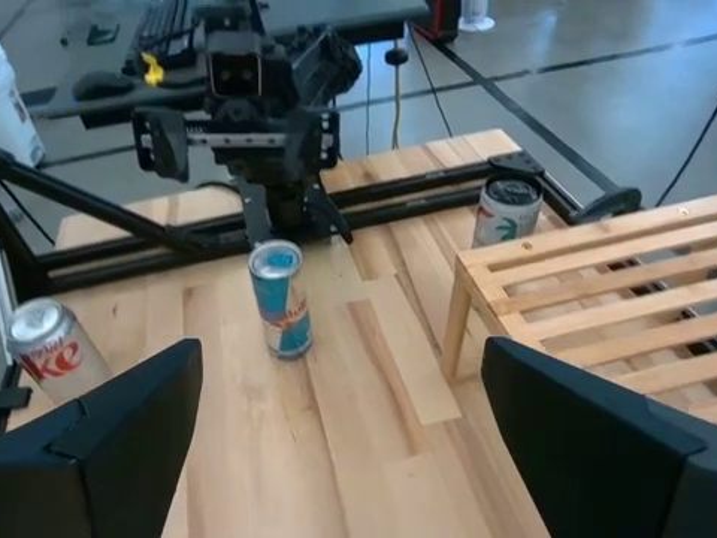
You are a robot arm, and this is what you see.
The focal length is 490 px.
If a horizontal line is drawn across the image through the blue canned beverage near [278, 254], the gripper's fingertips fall below it.
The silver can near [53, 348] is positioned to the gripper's left.
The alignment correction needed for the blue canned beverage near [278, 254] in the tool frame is 1.4 inches left and 3.7 inches down.
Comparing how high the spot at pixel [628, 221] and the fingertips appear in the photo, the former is higher.
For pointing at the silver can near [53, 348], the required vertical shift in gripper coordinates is down.
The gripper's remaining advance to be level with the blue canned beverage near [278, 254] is 13.8 inches.
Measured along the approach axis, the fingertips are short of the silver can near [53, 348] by 12.0 inches.
